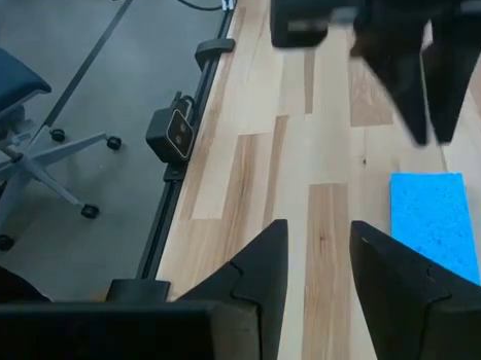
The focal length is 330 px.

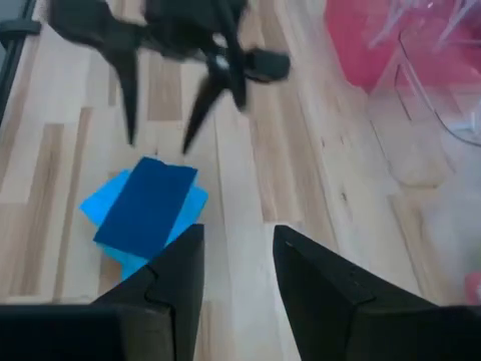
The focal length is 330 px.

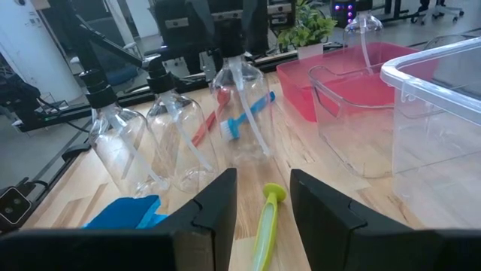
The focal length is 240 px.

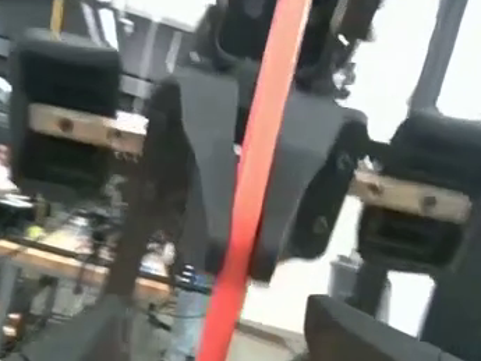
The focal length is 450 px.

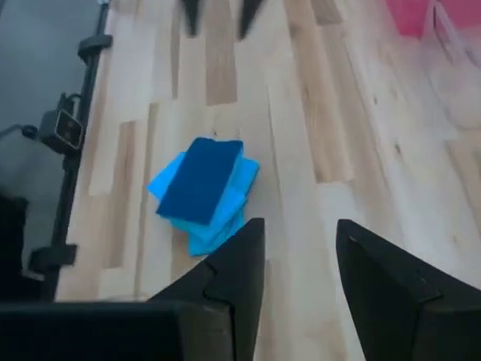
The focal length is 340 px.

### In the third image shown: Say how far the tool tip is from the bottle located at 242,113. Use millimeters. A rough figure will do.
223 mm.

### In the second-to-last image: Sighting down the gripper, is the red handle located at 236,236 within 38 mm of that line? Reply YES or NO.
YES.

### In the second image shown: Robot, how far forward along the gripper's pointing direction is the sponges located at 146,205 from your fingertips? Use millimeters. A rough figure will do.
194 mm.

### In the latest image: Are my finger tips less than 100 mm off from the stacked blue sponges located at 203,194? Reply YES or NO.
NO.

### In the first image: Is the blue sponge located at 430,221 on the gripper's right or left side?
Right.

